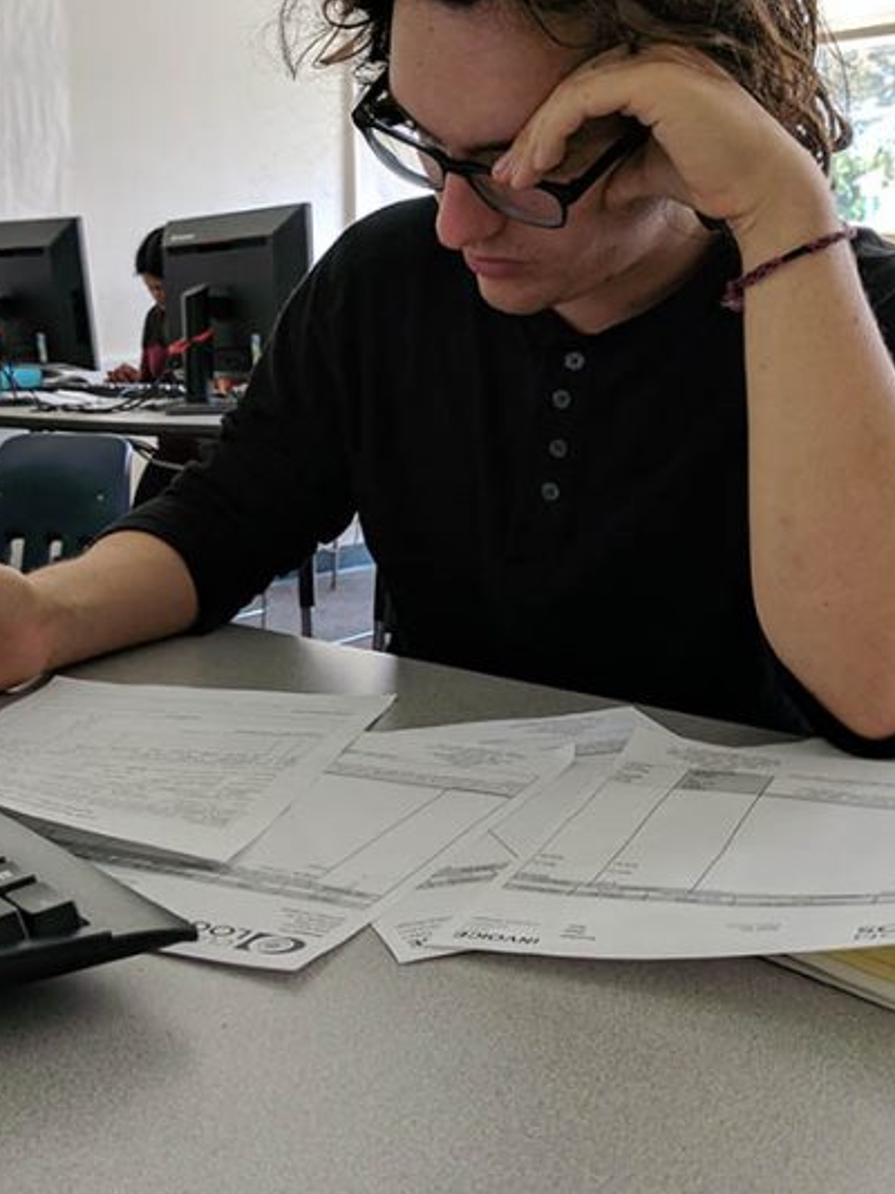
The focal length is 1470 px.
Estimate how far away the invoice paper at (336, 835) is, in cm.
63.2
